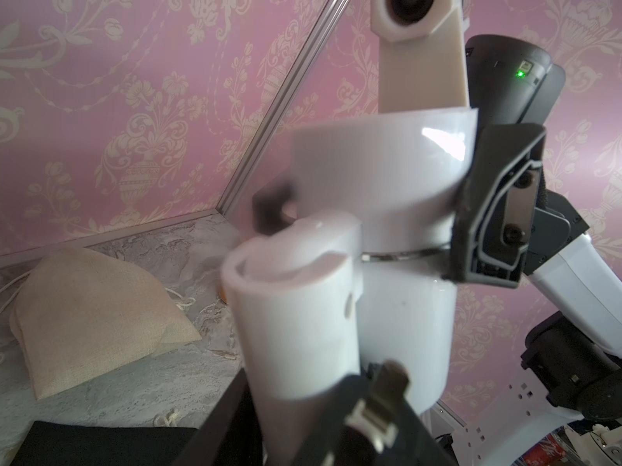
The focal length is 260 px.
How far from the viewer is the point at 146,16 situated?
355mm

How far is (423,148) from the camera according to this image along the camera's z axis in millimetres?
72

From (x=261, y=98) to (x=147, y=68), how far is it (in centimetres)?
31.7

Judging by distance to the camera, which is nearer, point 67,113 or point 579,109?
point 67,113

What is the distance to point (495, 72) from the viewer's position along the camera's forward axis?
17.4 centimetres

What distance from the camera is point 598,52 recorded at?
0.506m

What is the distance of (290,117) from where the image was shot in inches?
29.66

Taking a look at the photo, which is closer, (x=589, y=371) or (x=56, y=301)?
(x=589, y=371)

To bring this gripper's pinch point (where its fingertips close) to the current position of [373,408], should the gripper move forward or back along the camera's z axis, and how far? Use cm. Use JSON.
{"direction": "back", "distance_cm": 3.5}

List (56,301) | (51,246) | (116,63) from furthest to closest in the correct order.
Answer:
(51,246)
(116,63)
(56,301)

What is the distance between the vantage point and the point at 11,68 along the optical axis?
285 millimetres

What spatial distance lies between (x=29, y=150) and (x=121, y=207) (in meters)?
0.197

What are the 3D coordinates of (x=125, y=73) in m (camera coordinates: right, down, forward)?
(-0.271, -0.219, 0.380)

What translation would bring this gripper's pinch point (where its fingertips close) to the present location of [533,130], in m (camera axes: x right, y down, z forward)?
(0.087, -0.087, 0.005)

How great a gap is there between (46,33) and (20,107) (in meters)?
0.089

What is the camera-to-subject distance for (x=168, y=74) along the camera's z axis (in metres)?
0.431

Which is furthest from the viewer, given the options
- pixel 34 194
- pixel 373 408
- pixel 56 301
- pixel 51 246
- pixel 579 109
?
pixel 579 109

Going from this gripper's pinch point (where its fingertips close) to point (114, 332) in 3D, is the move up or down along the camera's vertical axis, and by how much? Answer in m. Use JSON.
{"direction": "down", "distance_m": 0.073}

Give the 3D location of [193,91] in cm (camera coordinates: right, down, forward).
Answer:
(-22.3, -25.2, 49.2)

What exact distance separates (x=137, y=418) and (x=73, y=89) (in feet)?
1.358

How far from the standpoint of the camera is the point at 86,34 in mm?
316

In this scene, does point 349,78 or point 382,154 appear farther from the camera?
point 349,78

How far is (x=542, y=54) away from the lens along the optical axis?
0.166 metres

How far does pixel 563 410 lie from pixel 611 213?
0.469 metres

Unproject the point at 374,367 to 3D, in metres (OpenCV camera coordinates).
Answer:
(0.022, 0.043, 0.091)

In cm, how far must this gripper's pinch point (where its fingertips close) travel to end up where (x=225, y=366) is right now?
43.8

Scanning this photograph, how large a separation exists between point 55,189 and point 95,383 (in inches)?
11.02
